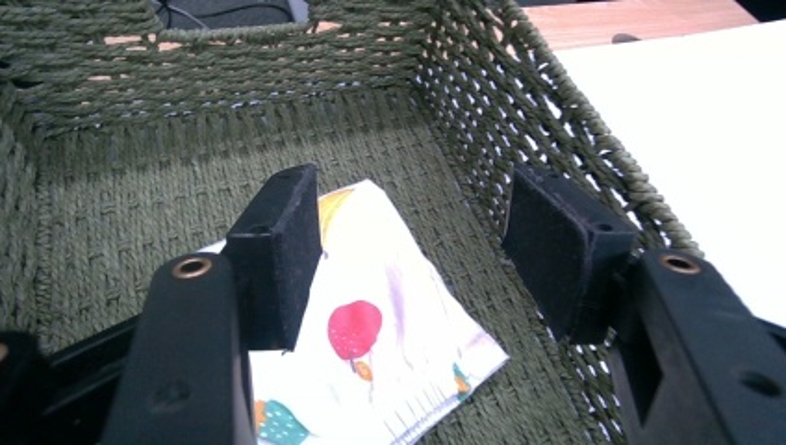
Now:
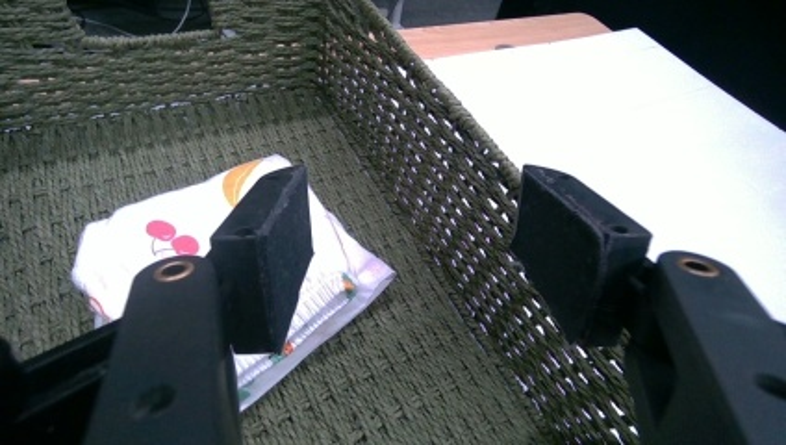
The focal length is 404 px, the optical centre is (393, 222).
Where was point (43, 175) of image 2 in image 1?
[111, 187]
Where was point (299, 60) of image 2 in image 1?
[399, 56]
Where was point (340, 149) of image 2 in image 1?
[438, 171]
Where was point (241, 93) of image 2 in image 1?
[328, 91]
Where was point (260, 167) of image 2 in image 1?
[351, 198]
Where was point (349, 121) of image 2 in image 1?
[451, 137]
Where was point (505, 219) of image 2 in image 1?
hidden
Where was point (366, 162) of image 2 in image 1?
[468, 191]
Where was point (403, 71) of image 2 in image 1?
[555, 109]
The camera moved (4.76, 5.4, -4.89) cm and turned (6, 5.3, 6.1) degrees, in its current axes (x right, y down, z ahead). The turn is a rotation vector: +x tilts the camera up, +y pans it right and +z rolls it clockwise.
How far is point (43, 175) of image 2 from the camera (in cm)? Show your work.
Match in image 1: (111, 187)
Lens distortion: small
Without the rotation = (111, 187) rotated by (-6, -5.3, -6.1) degrees = (51, 263)
Parallax in y = 263 − 175 = 88 px
Pixels from centre = 263 − 222 = 41 px
Depth = (focal length × move down − pixels from centre × move ahead) / parallax = (404 × 5.4 − 41 × (-4.89)) / 88 = (2181.6 − (-200.49)) / 88 = 2382.09 / 88 = 27.1 cm
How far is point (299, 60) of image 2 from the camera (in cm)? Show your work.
Match in image 1: (399, 56)
Lens distortion: small
Without the rotation = (399, 56) rotated by (-6, -5.3, -6.1) degrees = (347, 105)
Parallax in x = 347 − 299 = 48 px
Pixels from centre = 347 − 393 = -46 px
Depth = (focal length × move right − pixels from centre × move ahead) / parallax = (404 × 4.76 − (-46) × (-4.89)) / 48 = (1923.04 − 224.94) / 48 = 1698.1 / 48 = 35.4 cm
